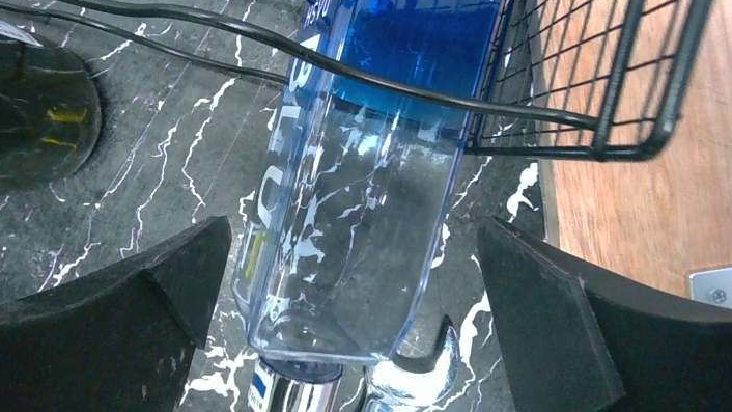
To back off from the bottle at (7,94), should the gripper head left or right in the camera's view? right
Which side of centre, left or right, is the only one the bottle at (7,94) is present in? left
